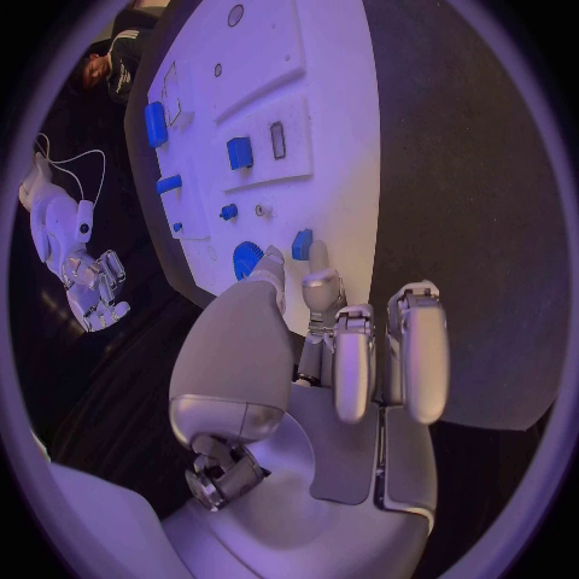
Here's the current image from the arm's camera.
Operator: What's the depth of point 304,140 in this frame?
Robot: about 11.2 cm
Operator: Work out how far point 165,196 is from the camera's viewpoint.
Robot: about 25.3 cm
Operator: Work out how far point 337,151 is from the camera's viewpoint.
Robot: about 10.9 cm
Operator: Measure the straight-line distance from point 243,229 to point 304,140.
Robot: about 12.1 cm
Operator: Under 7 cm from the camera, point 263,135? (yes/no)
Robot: no
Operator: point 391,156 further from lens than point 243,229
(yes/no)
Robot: no
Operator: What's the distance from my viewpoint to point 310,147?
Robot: about 11.5 cm
